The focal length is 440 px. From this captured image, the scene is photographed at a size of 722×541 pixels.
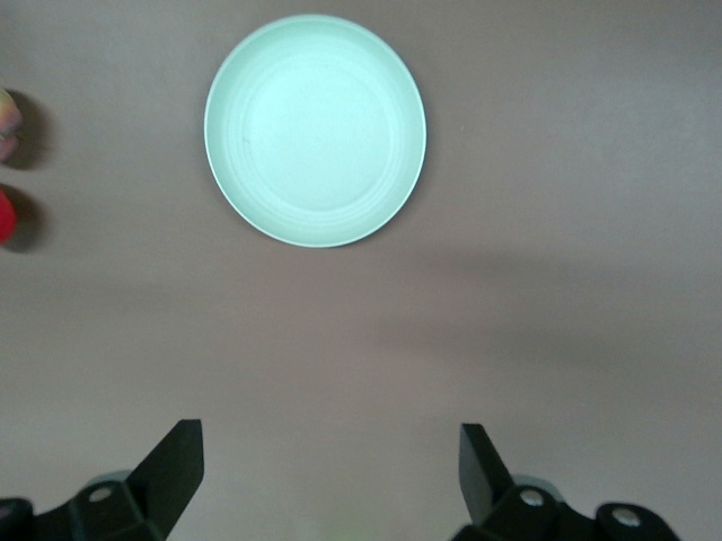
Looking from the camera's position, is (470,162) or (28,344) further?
(28,344)

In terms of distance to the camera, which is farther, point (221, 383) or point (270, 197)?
point (221, 383)

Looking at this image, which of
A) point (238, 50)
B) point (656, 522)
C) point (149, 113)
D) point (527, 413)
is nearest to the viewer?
point (656, 522)

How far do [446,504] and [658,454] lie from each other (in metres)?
0.282

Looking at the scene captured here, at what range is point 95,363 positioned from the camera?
53.6 centimetres

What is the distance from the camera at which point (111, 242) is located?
497 mm

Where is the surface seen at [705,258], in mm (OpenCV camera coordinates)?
(391, -16, 495)

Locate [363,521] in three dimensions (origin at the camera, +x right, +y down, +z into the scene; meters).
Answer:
(0.000, 0.341, 0.594)

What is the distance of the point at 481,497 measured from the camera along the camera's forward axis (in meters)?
0.119

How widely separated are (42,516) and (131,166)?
0.445 meters

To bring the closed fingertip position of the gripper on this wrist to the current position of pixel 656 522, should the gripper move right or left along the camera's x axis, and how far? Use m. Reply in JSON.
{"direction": "right", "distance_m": 0.074}

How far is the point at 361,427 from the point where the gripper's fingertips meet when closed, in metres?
0.415

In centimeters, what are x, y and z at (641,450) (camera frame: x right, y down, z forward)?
(35.9, 23.1, 56.0)

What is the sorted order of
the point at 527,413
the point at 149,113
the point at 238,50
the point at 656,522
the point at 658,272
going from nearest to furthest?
the point at 656,522 < the point at 238,50 < the point at 149,113 < the point at 658,272 < the point at 527,413

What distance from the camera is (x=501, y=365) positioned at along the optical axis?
1.740ft

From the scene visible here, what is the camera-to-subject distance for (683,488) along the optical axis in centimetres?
57.3

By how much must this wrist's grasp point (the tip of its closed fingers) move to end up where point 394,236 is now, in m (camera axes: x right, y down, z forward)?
(0.045, -0.100, 0.327)

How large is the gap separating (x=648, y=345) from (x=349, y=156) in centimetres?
42.1

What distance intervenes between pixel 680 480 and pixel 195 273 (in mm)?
674

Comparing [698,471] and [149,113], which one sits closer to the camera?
[149,113]

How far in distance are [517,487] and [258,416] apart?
1.615 feet

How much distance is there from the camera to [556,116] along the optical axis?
1.498ft

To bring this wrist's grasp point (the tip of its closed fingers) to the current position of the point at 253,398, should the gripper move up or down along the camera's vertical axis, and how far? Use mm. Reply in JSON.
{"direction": "down", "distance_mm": 99}

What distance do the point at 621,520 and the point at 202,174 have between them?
1.559ft

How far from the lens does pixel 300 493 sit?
0.583 meters

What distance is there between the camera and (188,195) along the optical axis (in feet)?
1.581

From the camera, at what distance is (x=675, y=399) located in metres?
0.541
